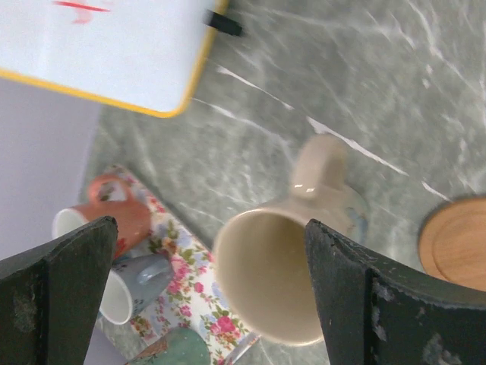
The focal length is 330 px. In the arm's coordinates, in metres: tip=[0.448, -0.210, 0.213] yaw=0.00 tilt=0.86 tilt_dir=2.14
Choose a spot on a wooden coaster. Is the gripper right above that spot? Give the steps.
Wooden coaster: at (483, 233)
Going straight down, the gripper lands at: (326, 169)
Offset right in the picture ≈ 0.125 m
Offset up in the picture ≈ -0.039 m
Picture right, in the arm's axes = (cos(yaw), sin(yaw)) = (cos(0.00), sin(0.00)) = (1.000, 0.000)
Picture up, in the arm's axes = (-sin(yaw), cos(yaw)) = (0.000, 1.000)
Move = offset right * picture right + offset up * picture up = 0.125 * (1.000, 0.000) + (-0.039) * (0.000, 1.000) = (0.125, -0.039) m
New position = tip + move = (0.448, -0.210) + (0.125, -0.039) = (0.573, -0.249) m
Distance to move = sqrt(0.125^2 + (-0.039)^2) = 0.131 m
Lined up (within 0.02 m)? 0.131 >= 0.02, so no
